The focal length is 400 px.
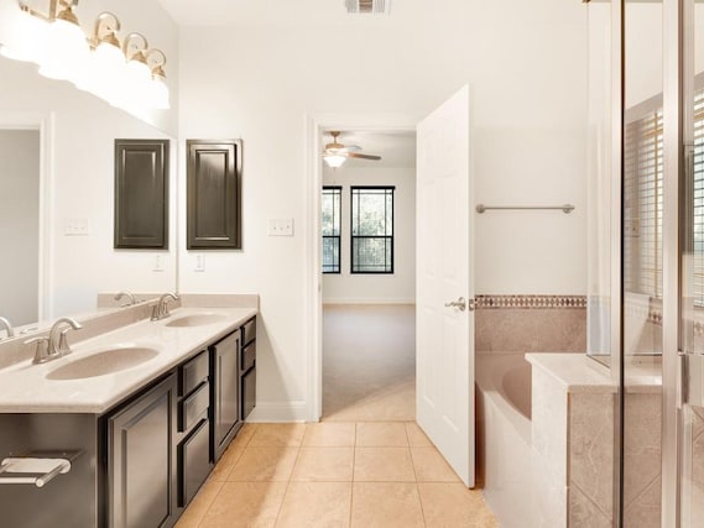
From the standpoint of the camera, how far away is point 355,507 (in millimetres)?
1924

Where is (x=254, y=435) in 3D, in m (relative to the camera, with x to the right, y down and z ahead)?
(-0.65, 1.14, 2.69)

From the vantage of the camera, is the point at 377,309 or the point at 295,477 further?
the point at 377,309

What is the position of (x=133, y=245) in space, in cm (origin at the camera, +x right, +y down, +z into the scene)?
(-127, -11, 238)

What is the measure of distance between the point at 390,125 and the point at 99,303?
2.09 m

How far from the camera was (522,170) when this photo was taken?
8.95 feet

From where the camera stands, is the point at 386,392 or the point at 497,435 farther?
the point at 386,392

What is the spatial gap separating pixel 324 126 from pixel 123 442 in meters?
2.27

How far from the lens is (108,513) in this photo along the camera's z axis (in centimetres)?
124

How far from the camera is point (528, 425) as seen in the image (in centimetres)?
171

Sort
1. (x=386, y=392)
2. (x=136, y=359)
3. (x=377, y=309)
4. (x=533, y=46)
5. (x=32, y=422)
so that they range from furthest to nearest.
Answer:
(x=377, y=309)
(x=386, y=392)
(x=533, y=46)
(x=136, y=359)
(x=32, y=422)

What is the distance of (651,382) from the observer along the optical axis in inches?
39.8

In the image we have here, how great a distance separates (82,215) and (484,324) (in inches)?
94.7

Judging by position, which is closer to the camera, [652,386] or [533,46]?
[652,386]

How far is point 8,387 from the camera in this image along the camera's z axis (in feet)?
4.25

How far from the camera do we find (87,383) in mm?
1329

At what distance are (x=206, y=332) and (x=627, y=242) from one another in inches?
73.7

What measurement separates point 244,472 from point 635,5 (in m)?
2.59

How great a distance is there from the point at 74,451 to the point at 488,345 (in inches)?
90.6

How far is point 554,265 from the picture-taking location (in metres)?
2.75

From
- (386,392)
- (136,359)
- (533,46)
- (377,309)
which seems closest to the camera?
(136,359)

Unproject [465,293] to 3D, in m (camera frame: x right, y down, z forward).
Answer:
(0.60, 0.16, 2.09)

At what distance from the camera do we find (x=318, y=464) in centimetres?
231
